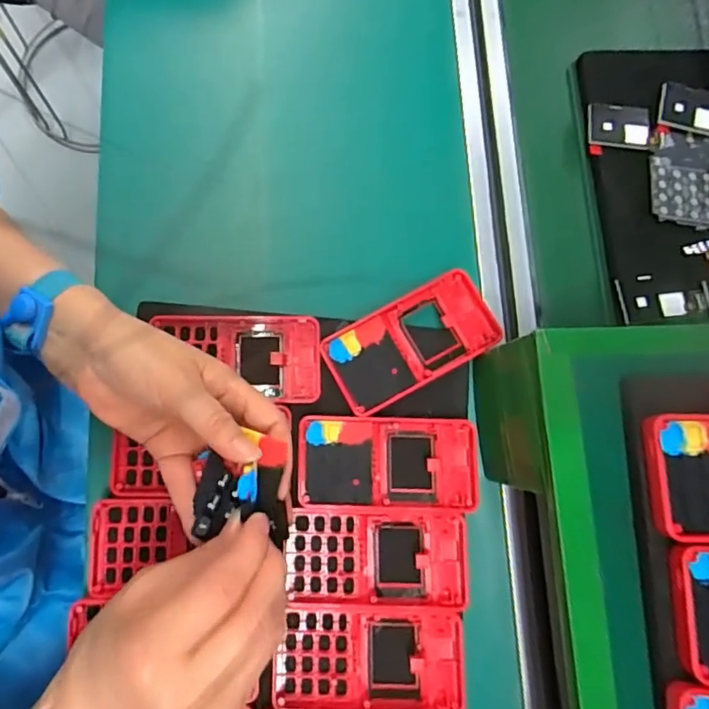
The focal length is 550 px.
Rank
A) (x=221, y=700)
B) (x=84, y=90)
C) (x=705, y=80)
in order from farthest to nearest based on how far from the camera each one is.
(x=84, y=90) → (x=705, y=80) → (x=221, y=700)

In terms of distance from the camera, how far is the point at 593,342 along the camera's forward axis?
0.34m

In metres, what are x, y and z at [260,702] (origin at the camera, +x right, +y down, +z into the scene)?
(-0.064, 0.222, 0.363)

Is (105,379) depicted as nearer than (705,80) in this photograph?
Yes

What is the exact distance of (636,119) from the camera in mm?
475

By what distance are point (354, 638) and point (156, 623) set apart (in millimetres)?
183

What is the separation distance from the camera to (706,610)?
305mm

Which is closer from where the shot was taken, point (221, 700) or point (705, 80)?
point (221, 700)

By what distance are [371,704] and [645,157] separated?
18.02 inches

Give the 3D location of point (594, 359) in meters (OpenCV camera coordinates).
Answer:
(0.135, 0.001, 0.340)

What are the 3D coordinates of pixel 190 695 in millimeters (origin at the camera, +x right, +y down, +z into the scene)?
(-72, 145, 236)

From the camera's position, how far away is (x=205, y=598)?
24.2cm

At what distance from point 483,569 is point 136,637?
1.224 feet

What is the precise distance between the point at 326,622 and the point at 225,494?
0.14 m

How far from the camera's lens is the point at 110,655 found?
23.9 cm

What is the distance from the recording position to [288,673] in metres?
0.37

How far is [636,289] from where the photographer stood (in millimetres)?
458

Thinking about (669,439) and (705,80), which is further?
(705,80)

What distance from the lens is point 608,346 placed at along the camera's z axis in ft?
1.11

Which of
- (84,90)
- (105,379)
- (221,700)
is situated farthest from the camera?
(84,90)

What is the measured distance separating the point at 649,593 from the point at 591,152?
12.99 inches

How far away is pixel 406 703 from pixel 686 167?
1.504 feet

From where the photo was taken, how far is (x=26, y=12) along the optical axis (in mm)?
1111
